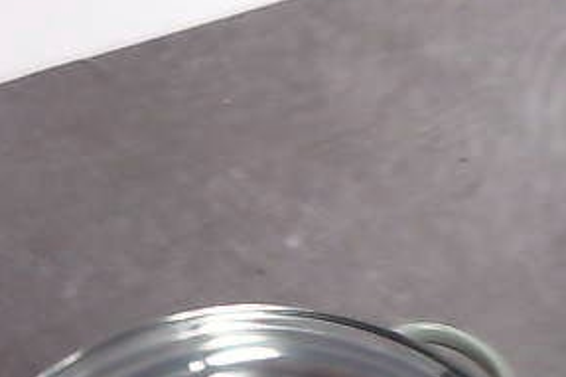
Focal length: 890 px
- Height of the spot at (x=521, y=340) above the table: 0.0 centimetres
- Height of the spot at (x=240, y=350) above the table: 12.9 centimetres
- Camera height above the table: 43.1 centimetres
